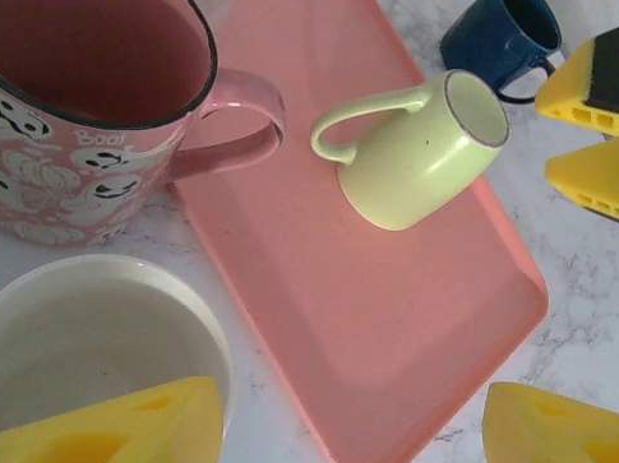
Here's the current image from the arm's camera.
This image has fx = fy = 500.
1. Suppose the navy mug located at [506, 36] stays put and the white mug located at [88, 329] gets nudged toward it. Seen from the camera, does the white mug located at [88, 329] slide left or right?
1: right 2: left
1
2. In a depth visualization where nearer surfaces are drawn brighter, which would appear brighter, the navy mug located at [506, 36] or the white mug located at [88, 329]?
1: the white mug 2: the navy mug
1
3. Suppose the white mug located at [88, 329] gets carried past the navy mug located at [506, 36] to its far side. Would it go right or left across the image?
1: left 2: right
2
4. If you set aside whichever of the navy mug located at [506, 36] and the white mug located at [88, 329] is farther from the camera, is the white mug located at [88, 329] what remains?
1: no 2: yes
2
